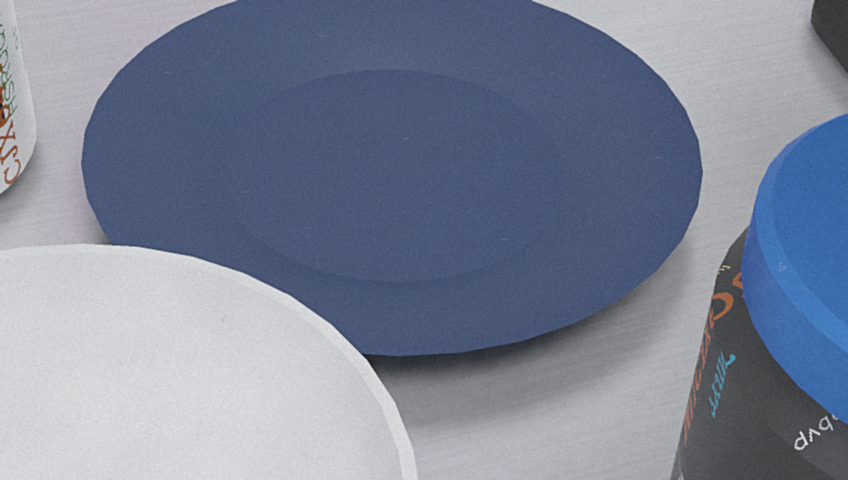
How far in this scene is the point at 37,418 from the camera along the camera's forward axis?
1.110 ft

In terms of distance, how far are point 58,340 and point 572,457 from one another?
5.00 inches

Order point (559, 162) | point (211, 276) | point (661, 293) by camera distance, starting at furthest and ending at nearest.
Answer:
point (559, 162)
point (661, 293)
point (211, 276)

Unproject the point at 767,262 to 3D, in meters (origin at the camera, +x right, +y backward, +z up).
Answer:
(0.047, -0.196, -0.003)

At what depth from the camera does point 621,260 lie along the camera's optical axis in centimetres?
38.2

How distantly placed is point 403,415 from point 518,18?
169mm

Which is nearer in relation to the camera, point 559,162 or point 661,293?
point 661,293

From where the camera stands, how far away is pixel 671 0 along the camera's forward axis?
51.0 centimetres

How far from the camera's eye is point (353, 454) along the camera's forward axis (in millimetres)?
312

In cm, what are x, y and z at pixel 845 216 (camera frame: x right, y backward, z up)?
(5.9, -20.1, 0.3)

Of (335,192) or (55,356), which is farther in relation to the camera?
(335,192)

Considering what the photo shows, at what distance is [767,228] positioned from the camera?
0.200m

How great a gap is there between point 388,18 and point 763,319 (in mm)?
293

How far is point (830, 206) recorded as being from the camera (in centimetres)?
20.3

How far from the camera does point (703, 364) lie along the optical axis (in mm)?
219

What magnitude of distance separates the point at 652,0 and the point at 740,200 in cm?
11.3

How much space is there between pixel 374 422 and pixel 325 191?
123mm

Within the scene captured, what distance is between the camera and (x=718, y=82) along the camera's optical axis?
0.472 m

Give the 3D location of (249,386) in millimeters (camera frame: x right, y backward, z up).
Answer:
(-41, -334, -34)

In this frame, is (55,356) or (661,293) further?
(661,293)

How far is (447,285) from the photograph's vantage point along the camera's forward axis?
0.382 meters

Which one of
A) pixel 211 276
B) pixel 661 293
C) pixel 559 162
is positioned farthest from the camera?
pixel 559 162

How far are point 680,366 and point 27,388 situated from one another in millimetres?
164
